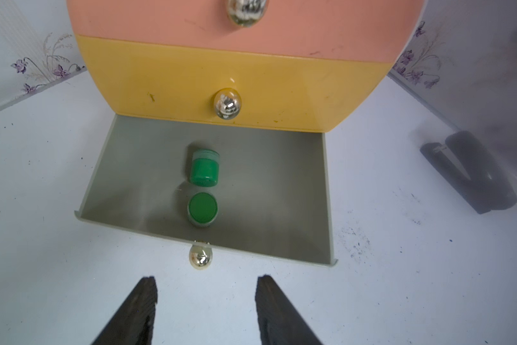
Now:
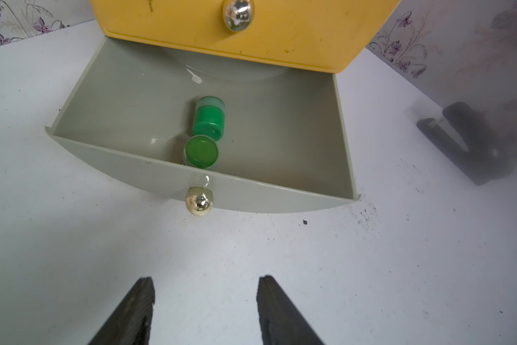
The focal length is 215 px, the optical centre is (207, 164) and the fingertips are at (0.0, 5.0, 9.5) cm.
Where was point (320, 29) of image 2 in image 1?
[304, 107]
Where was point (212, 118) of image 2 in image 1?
[207, 171]
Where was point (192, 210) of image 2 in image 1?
[194, 265]
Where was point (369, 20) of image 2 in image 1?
[349, 100]
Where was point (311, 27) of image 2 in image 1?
[295, 106]
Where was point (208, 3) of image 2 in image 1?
[202, 93]
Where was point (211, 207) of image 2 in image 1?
[210, 263]
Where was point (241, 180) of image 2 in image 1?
[236, 251]
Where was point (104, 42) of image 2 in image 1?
[115, 118]
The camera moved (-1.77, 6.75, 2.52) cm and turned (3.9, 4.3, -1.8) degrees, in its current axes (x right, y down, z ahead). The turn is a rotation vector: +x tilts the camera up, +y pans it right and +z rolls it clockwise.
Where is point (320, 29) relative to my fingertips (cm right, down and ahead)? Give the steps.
Match in image 1: (304, 107)
Lens distortion: small
With the camera's turn undone = (304, 107) rotated by (-3.9, -4.3, 1.8) degrees = (285, 127)
Shift in y = 127 - 29 = 98 px
Pixels from centre = 127 - 164 = -37 px
Depth = (focal length * move down - pixels from centre * move ahead) / shift = (215 * 6.75 - (-37) * 2.52) / 98 = (1451.25 - (-93.24)) / 98 = 1544.49 / 98 = 15.8 cm
Right of the camera ~ 8.4 cm
Down from the camera ~ -9.3 cm
Offset = (right, down, depth) - fingertips = (8.4, -9.3, 15.8) - (0.0, 5.0, 9.5) = (8.4, -14.3, 6.3) cm
If I closed now, would that point be between the fingertips? no
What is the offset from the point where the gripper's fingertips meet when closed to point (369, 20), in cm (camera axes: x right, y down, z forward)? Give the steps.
Match in image 1: (349, 100)
Lens distortion: small
With the camera's turn undone = (349, 100) rotated by (-3.9, -4.3, 1.8) degrees = (326, 122)
Shift in y = 122 - 20 = 102 px
Pixels from centre = 122 - 164 = -42 px
Depth = (focal length * move down - pixels from centre * move ahead) / shift = (215 * 6.75 - (-42) * 2.52) / 102 = (1451.25 - (-105.84)) / 102 = 1557.09 / 102 = 15.3 cm
Right of the camera ~ 11.6 cm
Down from the camera ~ -9.5 cm
Offset = (right, down, depth) - fingertips = (11.6, -9.5, 15.3) - (0.0, 5.0, 9.5) = (11.6, -14.5, 5.8) cm
If I closed now, would that point be between the fingertips? no
